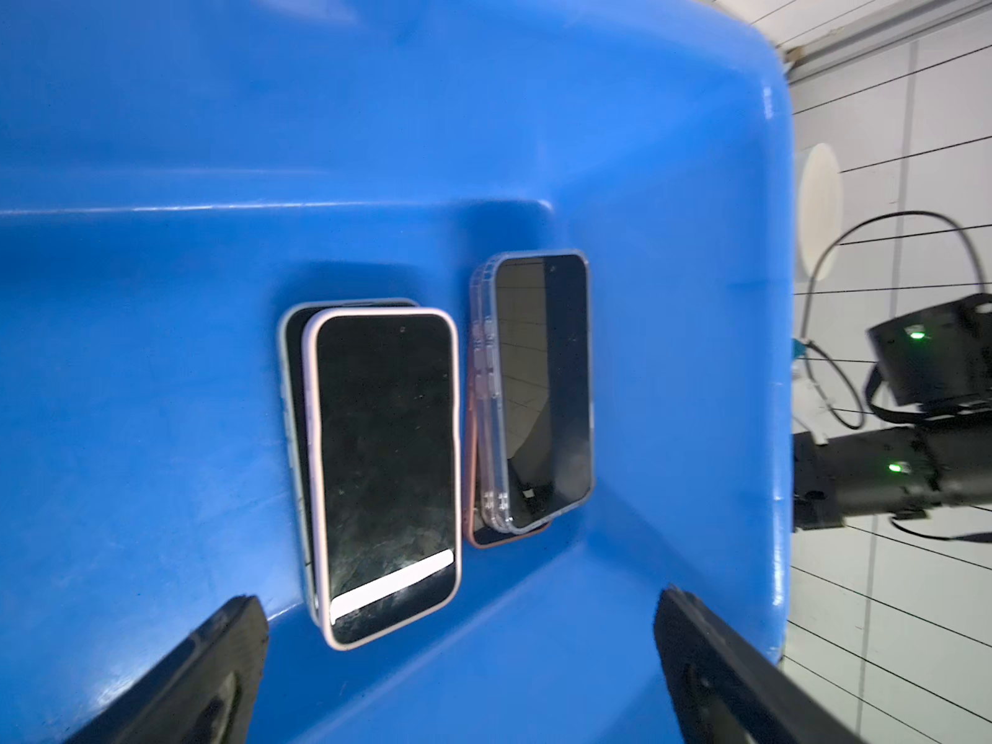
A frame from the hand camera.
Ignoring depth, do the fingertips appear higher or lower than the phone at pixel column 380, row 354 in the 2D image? lower
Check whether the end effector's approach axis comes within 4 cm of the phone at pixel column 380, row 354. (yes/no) yes
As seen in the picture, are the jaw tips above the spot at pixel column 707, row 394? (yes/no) no
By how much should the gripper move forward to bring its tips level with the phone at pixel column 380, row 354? around 0.106 m
